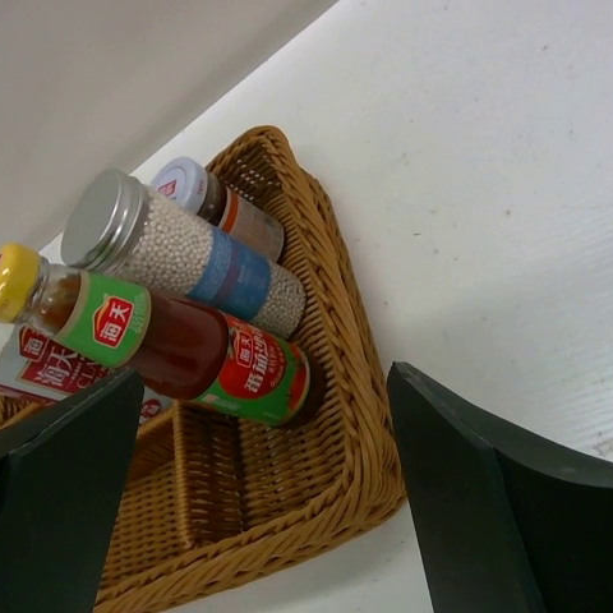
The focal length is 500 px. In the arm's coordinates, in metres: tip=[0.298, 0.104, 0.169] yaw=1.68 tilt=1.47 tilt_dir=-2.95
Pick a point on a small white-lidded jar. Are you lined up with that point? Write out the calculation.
Small white-lidded jar: pixel (183, 179)
Where the gripper would land if lowered straight down: (470, 473)
Error right in the picture ≈ -0.105 m
Error up in the picture ≈ 0.188 m
Picture right, in the arm's axes = (cos(yaw), sin(yaw)) = (cos(1.68), sin(1.68)) = (-0.109, 0.994)
Picture up, in the arm's axes = (-sin(yaw), cos(yaw)) = (-0.994, -0.109)
Move = error right × picture right + error up × picture up = -0.105 × (-0.109, 0.994) + 0.188 × (-0.994, -0.109) = (-0.175, -0.125) m
Goal = tip + move = (0.298, 0.104) + (-0.175, -0.125) = (0.123, -0.021) m
Length of the move = √((-0.175)² + (-0.125)²) = 0.215 m
Lined up (within 0.02 m)? 0.215 ≥ 0.02, so no
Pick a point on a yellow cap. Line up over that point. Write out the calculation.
Yellow cap: pixel (10, 277)
Where the gripper would land if lowered straight down: (470, 473)
Error right in the picture ≈ -0.089 m
Error up in the picture ≈ 0.053 m
Picture right, in the arm's axes = (cos(yaw), sin(yaw)) = (cos(1.68), sin(1.68)) = (-0.109, 0.994)
Picture up, in the arm's axes = (-sin(yaw), cos(yaw)) = (-0.994, -0.109)
Move = error right × picture right + error up × picture up = -0.089 × (-0.109, 0.994) + 0.053 × (-0.994, -0.109) = (-0.043, -0.094) m
Goal = tip + move = (0.298, 0.104) + (-0.043, -0.094) = (0.255, 0.010) m
Length of the move = √((-0.043)² + (-0.094)²) = 0.103 m
Lined up before moving (within 0.02 m)? 0.103 ≥ 0.02, so no
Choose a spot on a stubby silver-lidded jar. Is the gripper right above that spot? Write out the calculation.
Stubby silver-lidded jar: pixel (129, 233)
Where the gripper would land if lowered straight down: (470, 473)
Error right in the picture ≈ -0.089 m
Error up in the picture ≈ 0.106 m
Picture right, in the arm's axes = (cos(yaw), sin(yaw)) = (cos(1.68), sin(1.68)) = (-0.109, 0.994)
Picture up, in the arm's axes = (-sin(yaw), cos(yaw)) = (-0.994, -0.109)
Move = error right × picture right + error up × picture up = -0.089 × (-0.109, 0.994) + 0.106 × (-0.994, -0.109) = (-0.096, -0.100) m
Goal = tip + move = (0.298, 0.104) + (-0.096, -0.100) = (0.202, 0.004) m
Length of the move = √((-0.096)² + (-0.100)²) = 0.139 m
Lined up (within 0.02 m)? 0.139 ≥ 0.02, so no
